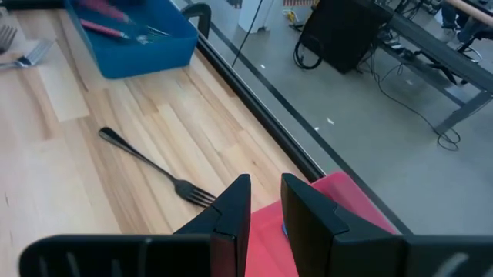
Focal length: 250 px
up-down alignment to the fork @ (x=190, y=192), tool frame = down: 13.3 cm
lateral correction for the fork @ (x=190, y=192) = left: 8.5 cm
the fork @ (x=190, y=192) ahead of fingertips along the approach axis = 20.0 cm
